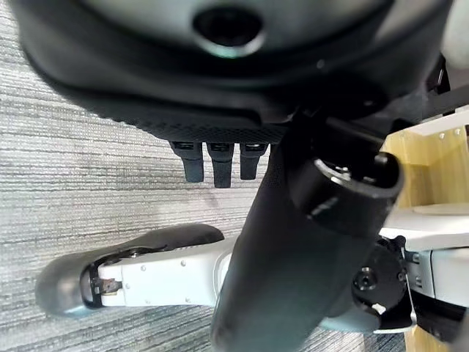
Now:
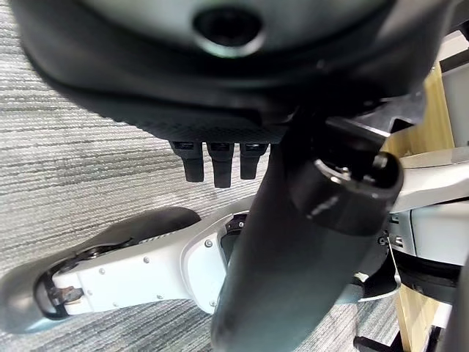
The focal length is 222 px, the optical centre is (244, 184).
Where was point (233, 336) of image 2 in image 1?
on the gripper
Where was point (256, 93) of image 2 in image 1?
on the gripper
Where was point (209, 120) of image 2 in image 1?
on the gripper
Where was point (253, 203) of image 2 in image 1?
on the gripper
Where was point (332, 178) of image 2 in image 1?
on the gripper
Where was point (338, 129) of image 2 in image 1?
on the gripper
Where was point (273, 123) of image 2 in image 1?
on the gripper
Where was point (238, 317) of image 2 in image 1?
on the gripper
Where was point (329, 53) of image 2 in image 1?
on the gripper
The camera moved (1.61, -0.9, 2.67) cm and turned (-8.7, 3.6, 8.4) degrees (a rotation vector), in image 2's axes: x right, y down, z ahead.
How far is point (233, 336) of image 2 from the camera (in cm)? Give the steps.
Same point in image 1: it moves with the camera, so can't triangulate
Depth by eye ~ 8.9 cm
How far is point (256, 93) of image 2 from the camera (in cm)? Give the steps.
Same point in image 1: it moves with the camera, so can't triangulate
Depth by eye ~ 5.2 cm
